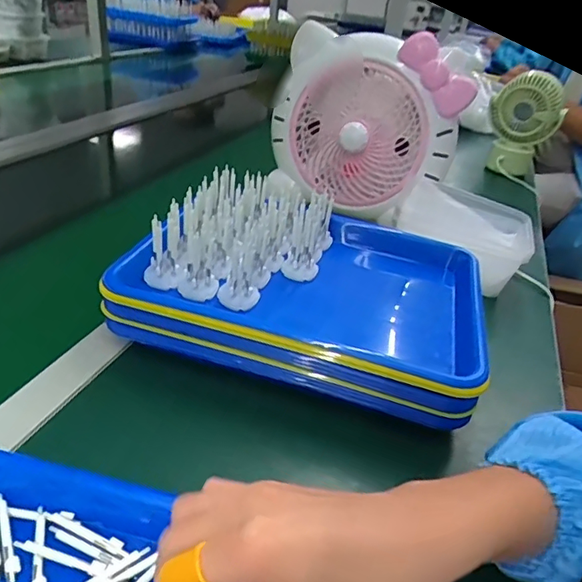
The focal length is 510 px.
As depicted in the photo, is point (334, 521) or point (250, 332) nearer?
point (334, 521)

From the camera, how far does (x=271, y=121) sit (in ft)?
2.25

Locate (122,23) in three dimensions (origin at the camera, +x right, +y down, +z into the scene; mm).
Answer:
(-467, -741, 1424)

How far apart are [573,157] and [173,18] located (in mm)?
1095

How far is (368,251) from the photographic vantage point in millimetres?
568

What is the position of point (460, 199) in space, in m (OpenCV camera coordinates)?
(0.200, -0.108, 0.607)

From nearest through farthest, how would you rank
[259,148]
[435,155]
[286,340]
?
[286,340]
[435,155]
[259,148]

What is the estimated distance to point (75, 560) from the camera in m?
0.30

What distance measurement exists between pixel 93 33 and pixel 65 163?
0.35 m

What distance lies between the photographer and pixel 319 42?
0.63 metres

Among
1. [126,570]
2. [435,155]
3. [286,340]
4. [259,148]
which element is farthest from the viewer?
[259,148]

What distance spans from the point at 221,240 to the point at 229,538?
307 mm

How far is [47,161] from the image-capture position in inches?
56.09

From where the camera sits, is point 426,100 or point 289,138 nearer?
point 426,100

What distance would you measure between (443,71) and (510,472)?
0.44m

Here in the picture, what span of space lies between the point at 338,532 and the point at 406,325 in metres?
0.26

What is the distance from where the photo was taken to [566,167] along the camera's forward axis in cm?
116.3

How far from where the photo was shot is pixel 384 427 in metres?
0.43

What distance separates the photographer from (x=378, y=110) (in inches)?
25.81

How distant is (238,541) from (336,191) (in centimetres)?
51.5

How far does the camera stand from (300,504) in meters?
0.25

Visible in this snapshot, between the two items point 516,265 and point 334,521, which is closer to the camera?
point 334,521

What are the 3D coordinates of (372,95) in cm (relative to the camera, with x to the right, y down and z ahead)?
(10.1, -24.4, 63.9)
